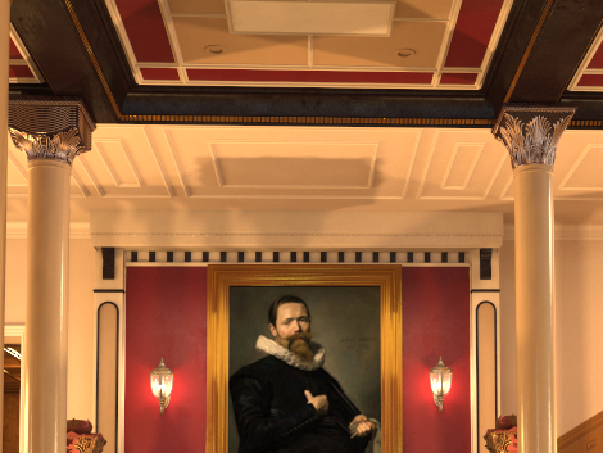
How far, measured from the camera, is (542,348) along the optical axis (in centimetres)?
966

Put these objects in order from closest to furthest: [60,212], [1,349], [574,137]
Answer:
[1,349] → [60,212] → [574,137]

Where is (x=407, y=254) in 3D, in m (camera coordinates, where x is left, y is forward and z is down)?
(-1.39, 15.01, 0.37)

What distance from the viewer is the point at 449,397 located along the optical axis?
14.5 meters

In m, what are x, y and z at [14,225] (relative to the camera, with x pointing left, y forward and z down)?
(3.75, 15.35, 0.04)

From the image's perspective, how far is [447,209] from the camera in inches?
577

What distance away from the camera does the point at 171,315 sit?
1480cm

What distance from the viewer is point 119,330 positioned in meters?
14.6

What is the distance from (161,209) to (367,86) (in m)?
4.92

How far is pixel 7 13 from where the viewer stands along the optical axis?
23.6 ft

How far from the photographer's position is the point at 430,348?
14.6 meters

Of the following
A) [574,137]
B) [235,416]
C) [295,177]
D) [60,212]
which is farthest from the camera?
[235,416]

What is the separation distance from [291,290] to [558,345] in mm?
3673

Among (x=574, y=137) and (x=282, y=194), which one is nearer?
(x=574, y=137)

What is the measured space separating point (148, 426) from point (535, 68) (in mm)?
7351

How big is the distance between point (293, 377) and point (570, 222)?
428 centimetres

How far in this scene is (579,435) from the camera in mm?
14514

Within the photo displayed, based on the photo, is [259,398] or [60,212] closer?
[60,212]

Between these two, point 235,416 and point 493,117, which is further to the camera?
point 235,416

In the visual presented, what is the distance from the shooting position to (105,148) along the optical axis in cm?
1262

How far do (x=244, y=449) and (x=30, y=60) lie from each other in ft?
19.8

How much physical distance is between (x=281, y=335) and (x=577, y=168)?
4.32 metres

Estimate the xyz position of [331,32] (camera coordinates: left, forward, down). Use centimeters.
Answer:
(-23, 960, -153)
